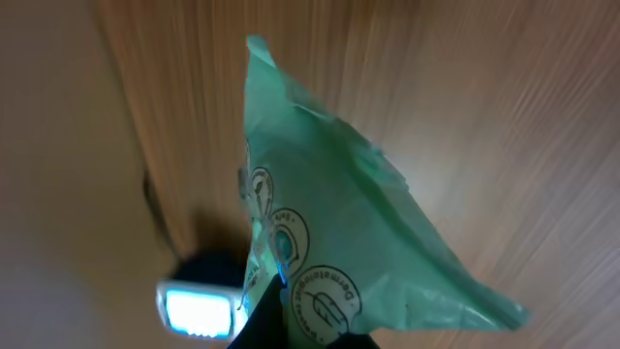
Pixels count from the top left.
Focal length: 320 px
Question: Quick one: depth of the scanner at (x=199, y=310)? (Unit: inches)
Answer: Estimated at 14.4 inches.

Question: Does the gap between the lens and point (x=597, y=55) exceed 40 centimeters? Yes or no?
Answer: no

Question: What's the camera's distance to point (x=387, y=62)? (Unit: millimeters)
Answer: Close to 214 millimeters.

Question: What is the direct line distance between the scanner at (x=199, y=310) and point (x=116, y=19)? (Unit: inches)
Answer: It comes to 12.5 inches.

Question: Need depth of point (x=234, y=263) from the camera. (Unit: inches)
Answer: I'd estimate 14.9 inches.

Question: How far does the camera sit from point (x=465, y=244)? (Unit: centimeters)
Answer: The depth is 26.4 centimeters.

